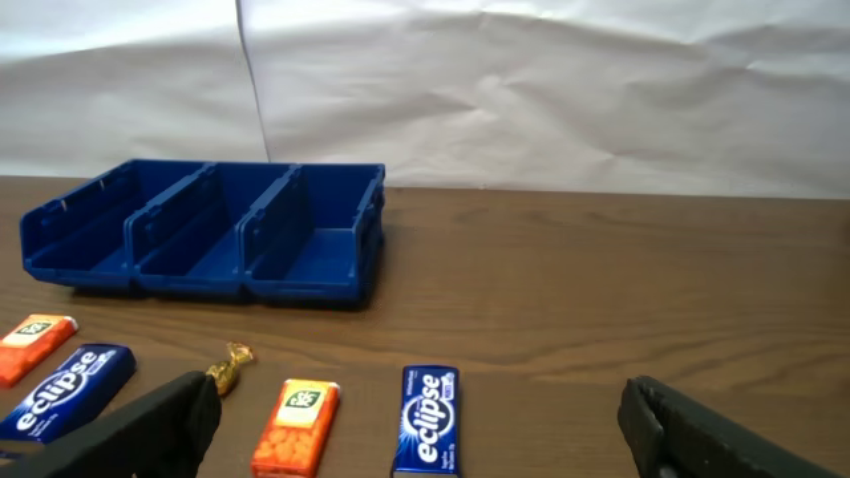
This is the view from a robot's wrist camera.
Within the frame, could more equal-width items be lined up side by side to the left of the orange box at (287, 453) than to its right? no
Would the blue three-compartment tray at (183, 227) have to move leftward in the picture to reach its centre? no
